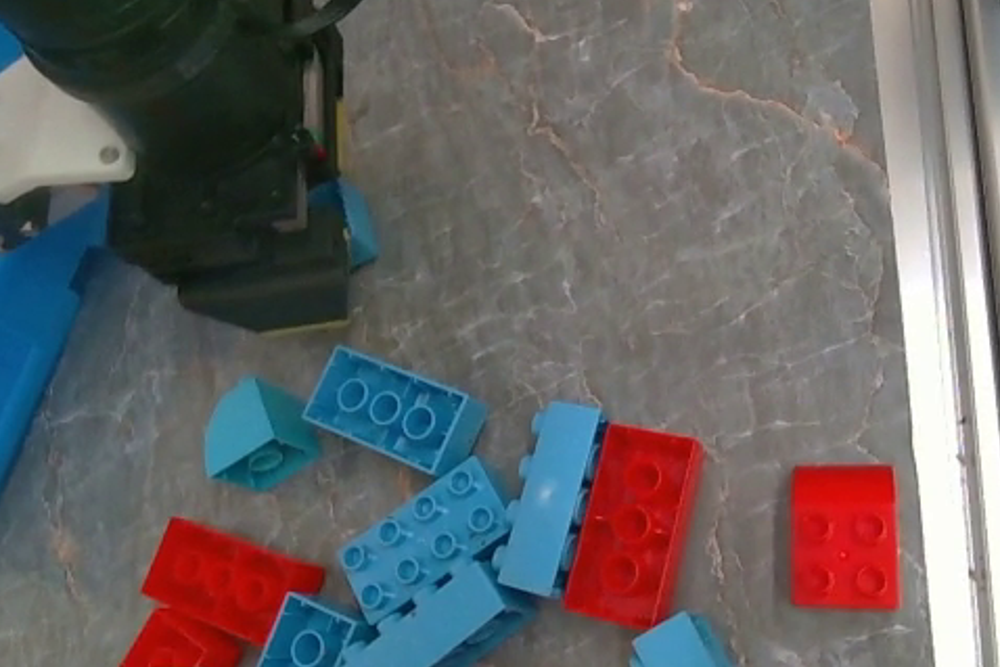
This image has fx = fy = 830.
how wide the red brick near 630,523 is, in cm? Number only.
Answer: 3.5
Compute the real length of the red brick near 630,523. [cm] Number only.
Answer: 6.4
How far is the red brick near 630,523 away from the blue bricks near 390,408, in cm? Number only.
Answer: 10.8
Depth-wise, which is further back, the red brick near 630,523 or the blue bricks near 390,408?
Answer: blue bricks
